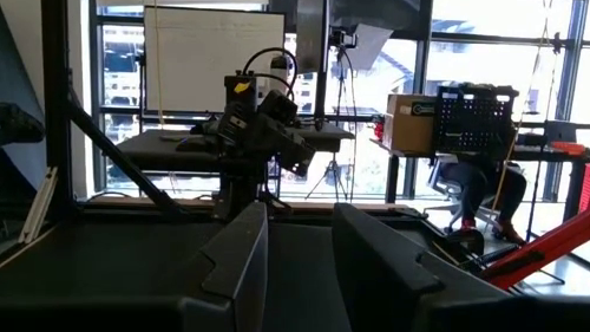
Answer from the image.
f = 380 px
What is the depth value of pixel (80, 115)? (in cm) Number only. 69.2
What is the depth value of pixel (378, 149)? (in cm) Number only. 341.9
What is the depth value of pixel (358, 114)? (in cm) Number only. 362.9
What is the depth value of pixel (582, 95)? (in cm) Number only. 379.6
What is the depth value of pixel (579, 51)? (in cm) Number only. 371.2
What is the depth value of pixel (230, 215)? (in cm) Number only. 75.2
